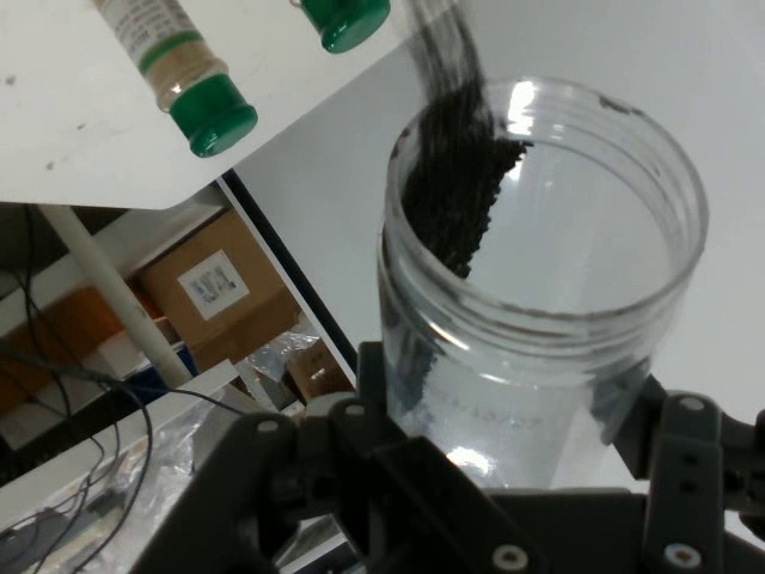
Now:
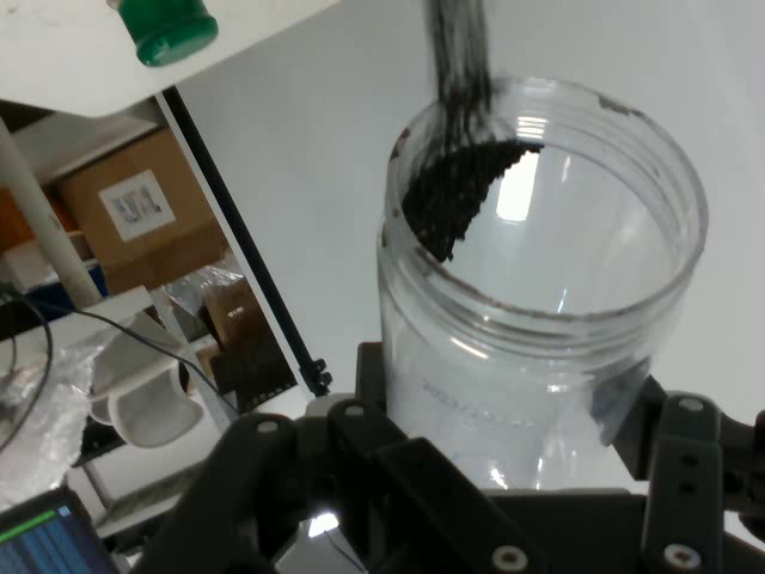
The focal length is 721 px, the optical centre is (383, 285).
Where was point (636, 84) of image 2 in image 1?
[674, 92]
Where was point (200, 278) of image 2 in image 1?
[279, 344]
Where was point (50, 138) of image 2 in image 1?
[128, 234]
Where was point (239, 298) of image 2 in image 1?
[318, 359]
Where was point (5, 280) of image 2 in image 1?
[102, 371]
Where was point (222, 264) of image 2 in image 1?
[298, 329]
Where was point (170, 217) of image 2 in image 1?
[244, 291]
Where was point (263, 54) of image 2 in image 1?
[309, 126]
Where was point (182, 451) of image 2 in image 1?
hidden
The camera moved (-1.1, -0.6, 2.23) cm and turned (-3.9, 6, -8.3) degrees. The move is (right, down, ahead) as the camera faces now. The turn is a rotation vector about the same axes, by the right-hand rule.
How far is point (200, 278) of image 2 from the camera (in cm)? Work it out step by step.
Same point in image 1: (279, 344)
Lens distortion: small
Without the rotation = (279, 344) rotated by (3.9, -6, 8.3) degrees = (197, 274)
Shift in y = 274 − 278 = -4 px, too small to triangulate
Estimated depth ≈ 132.3 cm
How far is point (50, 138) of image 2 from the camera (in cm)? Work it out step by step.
Same point in image 1: (128, 234)
Lens distortion: small
Without the rotation = (128, 234) rotated by (3.9, -6, 8.3) degrees = (51, 137)
Shift in x = 51 − 50 = 1 px, too small to triangulate
Estimated depth ≈ 110.2 cm
